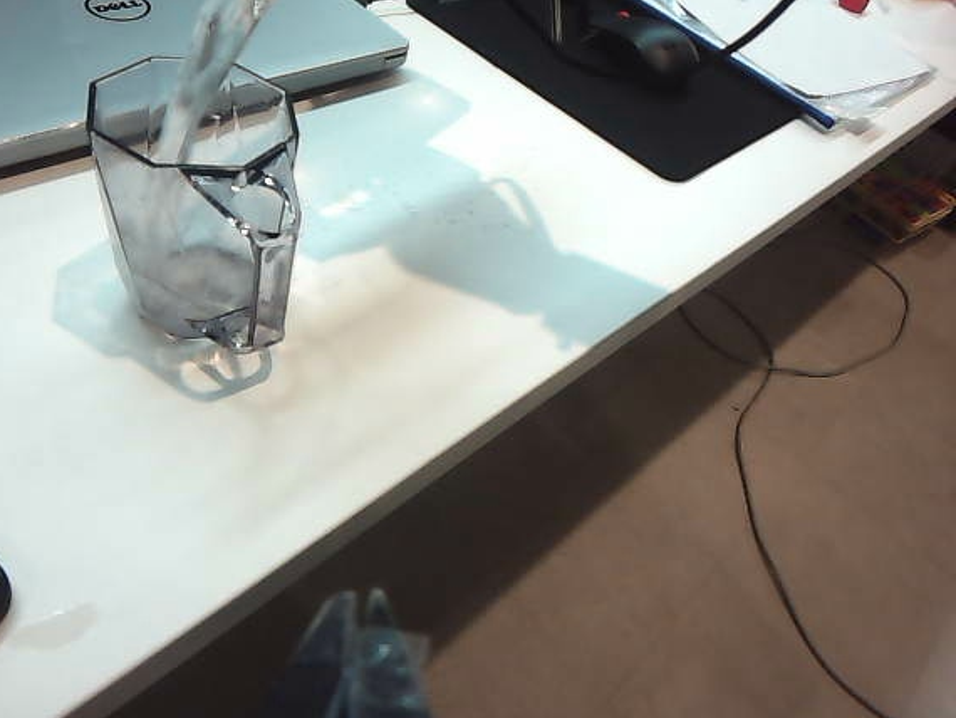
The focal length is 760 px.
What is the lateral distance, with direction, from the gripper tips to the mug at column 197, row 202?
left 8.0 centimeters

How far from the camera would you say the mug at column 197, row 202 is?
28.1 centimeters

